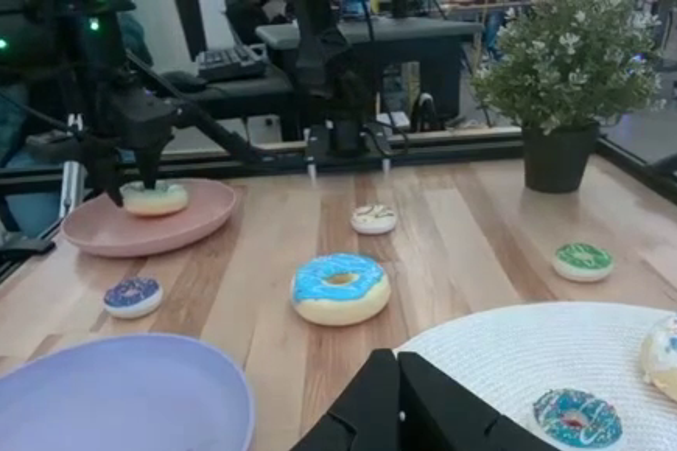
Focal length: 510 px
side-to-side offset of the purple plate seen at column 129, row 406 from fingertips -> left 15.5 cm
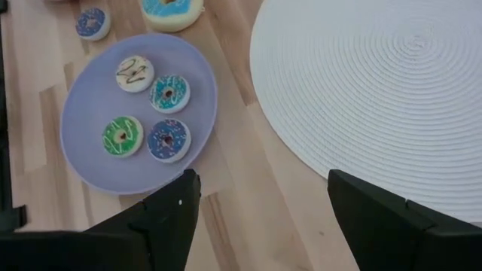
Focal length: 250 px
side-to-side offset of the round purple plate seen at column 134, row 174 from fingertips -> left 13.0 cm
